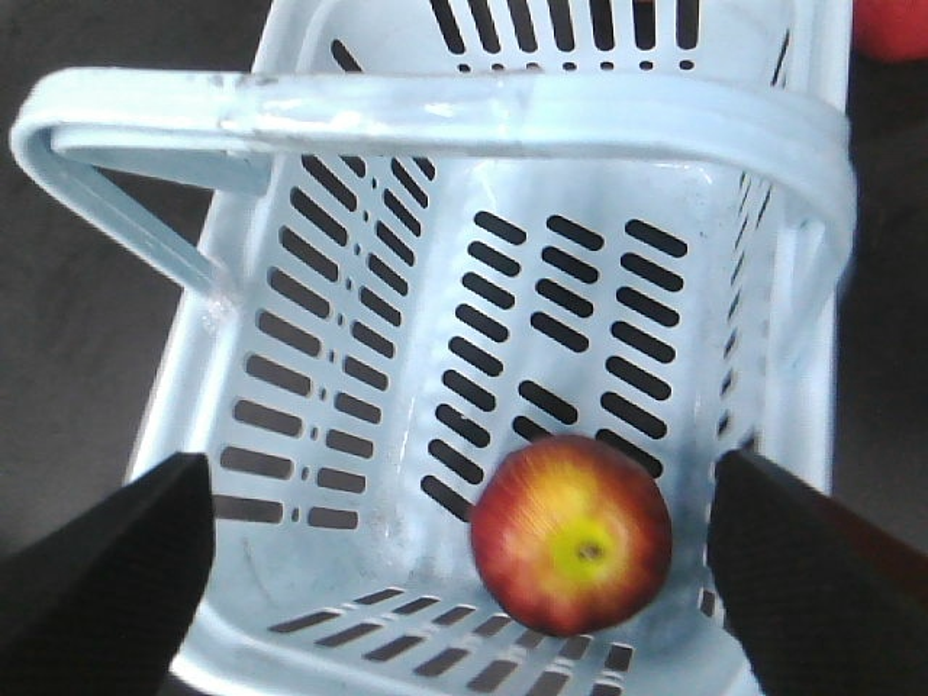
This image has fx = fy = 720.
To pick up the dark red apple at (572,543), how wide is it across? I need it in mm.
75 millimeters.
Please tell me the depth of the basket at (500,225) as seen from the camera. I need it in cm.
38.1 centimeters.
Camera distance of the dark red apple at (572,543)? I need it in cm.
25.9 centimeters.
